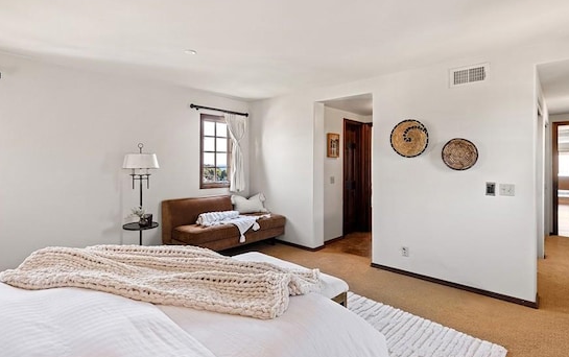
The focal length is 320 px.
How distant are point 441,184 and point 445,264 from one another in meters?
0.89

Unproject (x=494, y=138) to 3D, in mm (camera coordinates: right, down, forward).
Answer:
(2105, -403, 3224)

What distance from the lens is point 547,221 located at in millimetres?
5827

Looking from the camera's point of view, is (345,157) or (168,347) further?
(345,157)

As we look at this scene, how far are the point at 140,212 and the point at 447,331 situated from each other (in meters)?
3.52

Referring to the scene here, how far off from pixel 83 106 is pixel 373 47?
3.33 meters

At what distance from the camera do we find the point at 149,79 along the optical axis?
167 inches

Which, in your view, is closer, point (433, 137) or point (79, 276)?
point (79, 276)

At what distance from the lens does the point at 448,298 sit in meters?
3.16

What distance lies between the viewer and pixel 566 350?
2.23 m

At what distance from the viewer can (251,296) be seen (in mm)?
1477

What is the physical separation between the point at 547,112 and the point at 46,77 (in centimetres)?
746

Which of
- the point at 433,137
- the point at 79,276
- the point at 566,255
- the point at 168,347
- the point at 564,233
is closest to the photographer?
the point at 168,347

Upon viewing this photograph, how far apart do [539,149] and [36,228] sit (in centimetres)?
625

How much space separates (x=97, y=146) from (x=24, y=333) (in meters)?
3.15

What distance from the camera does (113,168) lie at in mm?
4022

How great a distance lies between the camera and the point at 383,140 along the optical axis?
4026 millimetres

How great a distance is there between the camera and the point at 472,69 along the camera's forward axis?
3.34 meters

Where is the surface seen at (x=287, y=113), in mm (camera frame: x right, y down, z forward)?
(49, -1042, 5111)

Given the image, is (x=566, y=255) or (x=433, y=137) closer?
(x=433, y=137)

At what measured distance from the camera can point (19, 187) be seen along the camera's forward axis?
3.33 metres

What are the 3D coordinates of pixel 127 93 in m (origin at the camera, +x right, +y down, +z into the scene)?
(-2.03, -1.10, 4.13)

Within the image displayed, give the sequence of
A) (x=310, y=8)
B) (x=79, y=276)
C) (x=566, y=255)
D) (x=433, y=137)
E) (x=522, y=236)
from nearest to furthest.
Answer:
1. (x=79, y=276)
2. (x=310, y=8)
3. (x=522, y=236)
4. (x=433, y=137)
5. (x=566, y=255)
